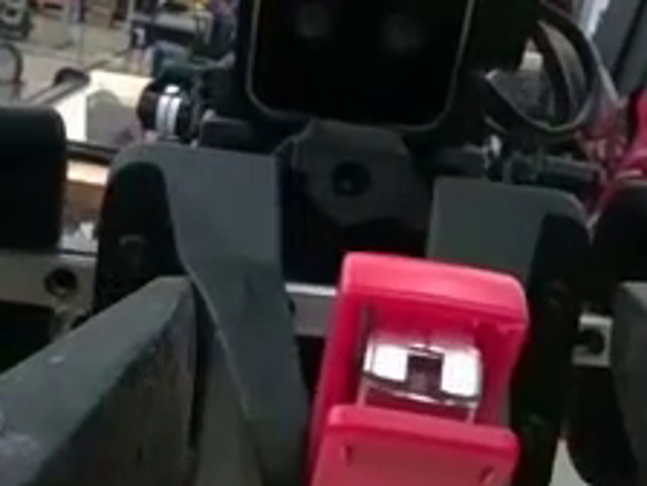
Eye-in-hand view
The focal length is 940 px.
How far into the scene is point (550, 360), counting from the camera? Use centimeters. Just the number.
17

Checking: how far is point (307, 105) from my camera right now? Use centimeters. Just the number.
20

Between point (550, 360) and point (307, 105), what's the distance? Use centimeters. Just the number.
7

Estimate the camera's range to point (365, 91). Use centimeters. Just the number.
20

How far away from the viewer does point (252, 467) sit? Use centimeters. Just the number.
11

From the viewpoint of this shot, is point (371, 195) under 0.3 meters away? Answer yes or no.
yes

